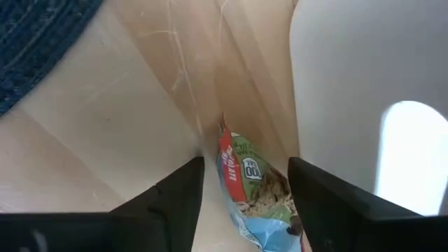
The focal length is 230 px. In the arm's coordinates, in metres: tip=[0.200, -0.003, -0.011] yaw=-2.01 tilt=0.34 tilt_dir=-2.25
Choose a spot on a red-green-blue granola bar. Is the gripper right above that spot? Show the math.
Red-green-blue granola bar: at (250, 183)
Going straight down, the gripper lands at: (246, 166)
Offset right in the picture ≈ -0.001 m
Offset up in the picture ≈ -0.004 m
Picture right, in the arm's axes = (cos(yaw), sin(yaw)) = (cos(-2.01), sin(-2.01)) = (-0.425, -0.905)
Picture up, in the arm's axes = (-sin(yaw), cos(yaw)) = (0.905, -0.425)
Move = offset right × picture right + offset up × picture up = -0.001 × (-0.425, -0.905) + (-0.004) × (0.905, -0.425) = (-0.003, 0.003) m
Target = tip + move = (0.200, -0.003) + (-0.003, 0.003) = (0.197, 0.000) m
Length of the move = √((-0.003)² + 0.003²) = 0.004 m
Lined up (within 0.02 m)? 0.004 < 0.02, so yes
